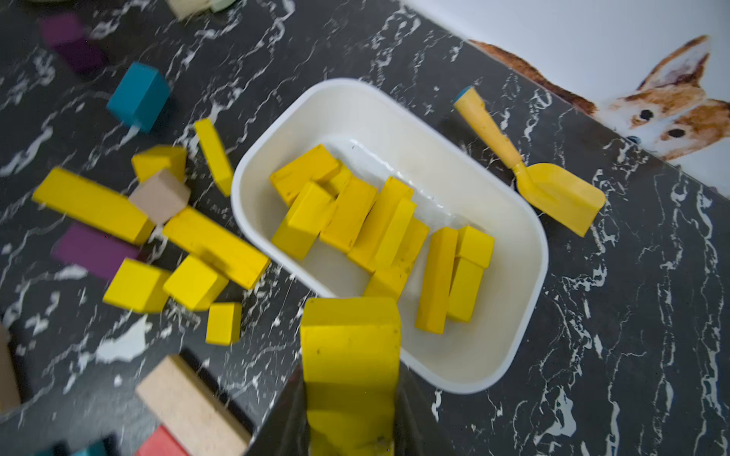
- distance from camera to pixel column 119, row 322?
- 210 mm.
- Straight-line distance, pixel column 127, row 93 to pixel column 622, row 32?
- 541 mm.
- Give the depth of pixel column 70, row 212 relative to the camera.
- 212 mm.
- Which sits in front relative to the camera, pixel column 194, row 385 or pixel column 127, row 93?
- Pixel column 194, row 385.
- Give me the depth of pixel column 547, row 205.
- 292 mm.
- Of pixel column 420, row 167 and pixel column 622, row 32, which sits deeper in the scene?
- Pixel column 622, row 32.
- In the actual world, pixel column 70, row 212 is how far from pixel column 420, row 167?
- 309 mm.
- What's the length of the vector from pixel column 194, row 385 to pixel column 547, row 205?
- 382 mm.
